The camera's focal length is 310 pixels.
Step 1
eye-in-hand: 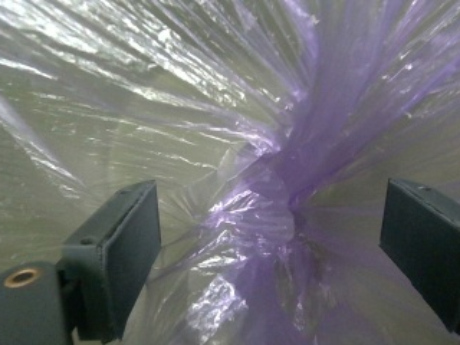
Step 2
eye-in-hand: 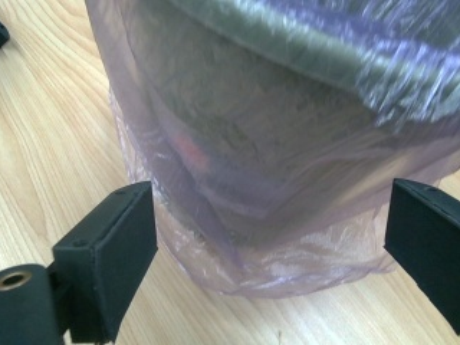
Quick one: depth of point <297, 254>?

10.3 in, roughly.

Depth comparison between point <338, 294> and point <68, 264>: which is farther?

Point <338, 294> is farther.

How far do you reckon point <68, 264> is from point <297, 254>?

8.8 in or so.

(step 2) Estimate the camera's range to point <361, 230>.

11.4 in.

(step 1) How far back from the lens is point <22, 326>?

2.0 in or so.

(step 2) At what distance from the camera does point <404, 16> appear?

That's 8.3 in.

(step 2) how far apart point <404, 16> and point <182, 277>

About 9.7 in apart.

